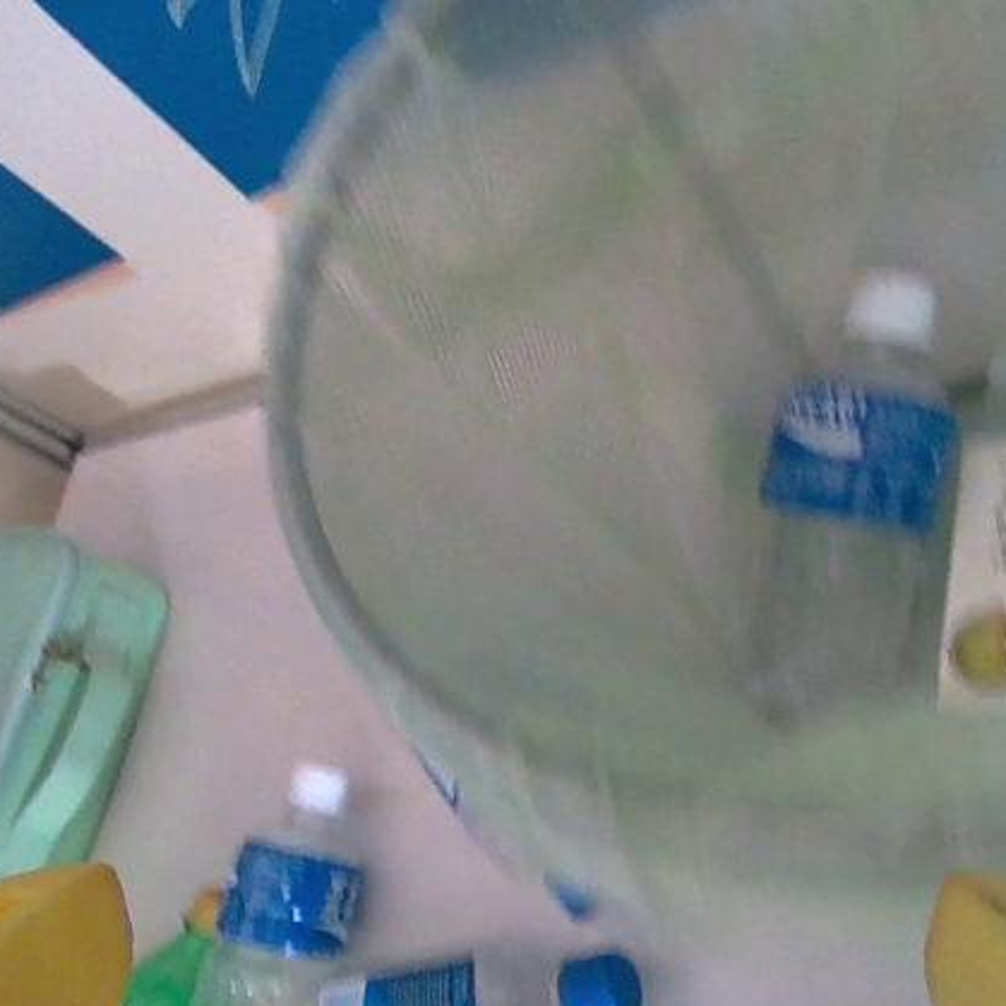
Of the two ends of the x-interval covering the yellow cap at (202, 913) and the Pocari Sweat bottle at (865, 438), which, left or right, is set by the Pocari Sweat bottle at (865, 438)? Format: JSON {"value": "right"}
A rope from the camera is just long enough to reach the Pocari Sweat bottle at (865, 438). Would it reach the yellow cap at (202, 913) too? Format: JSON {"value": "no"}
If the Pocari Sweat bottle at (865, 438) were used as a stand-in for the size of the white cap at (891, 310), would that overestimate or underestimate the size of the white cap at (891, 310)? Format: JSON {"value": "overestimate"}
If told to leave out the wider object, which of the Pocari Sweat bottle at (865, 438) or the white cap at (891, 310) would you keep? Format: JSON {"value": "the white cap"}
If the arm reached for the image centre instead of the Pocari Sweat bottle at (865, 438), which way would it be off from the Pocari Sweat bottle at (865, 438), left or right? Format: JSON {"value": "left"}
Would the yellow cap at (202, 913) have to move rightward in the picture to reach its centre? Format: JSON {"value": "yes"}
